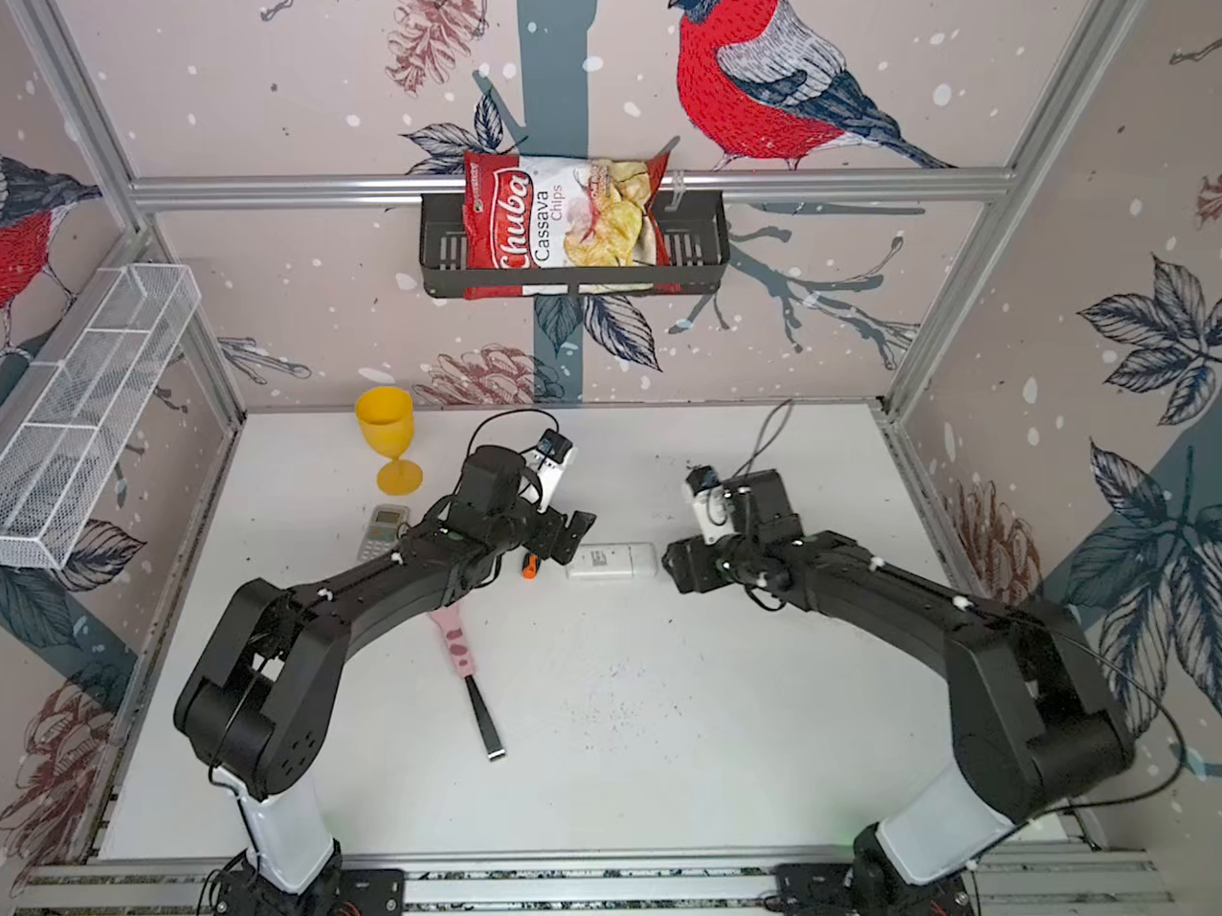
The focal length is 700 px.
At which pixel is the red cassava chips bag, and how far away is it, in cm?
(522, 208), 88.4 cm
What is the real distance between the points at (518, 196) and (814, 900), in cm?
87.5
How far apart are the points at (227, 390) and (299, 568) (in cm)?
39.5
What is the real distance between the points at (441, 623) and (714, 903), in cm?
46.1
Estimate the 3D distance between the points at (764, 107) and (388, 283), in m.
0.585
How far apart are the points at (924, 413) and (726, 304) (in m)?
0.444
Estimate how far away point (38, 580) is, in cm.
81.0
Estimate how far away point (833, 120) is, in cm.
91.1
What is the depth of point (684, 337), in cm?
117.8
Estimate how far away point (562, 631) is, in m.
0.968
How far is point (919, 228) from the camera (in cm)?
100.6
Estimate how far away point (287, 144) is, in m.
0.924
